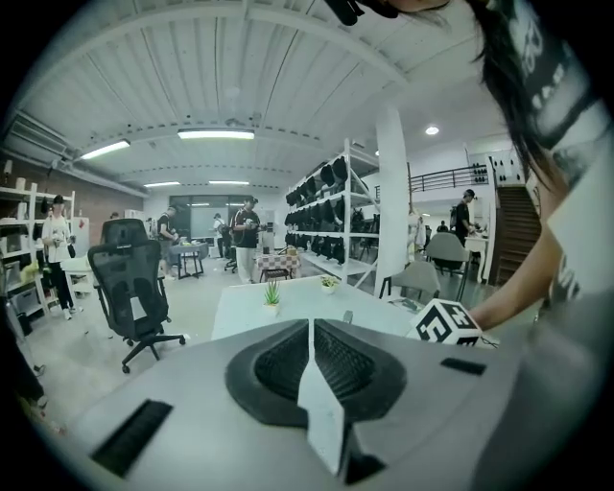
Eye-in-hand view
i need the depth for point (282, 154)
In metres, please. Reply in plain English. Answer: Roughly 3.22 m from the viewpoint.
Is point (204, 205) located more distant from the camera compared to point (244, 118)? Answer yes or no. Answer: Yes.
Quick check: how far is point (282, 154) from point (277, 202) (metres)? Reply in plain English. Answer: About 2.29 m.
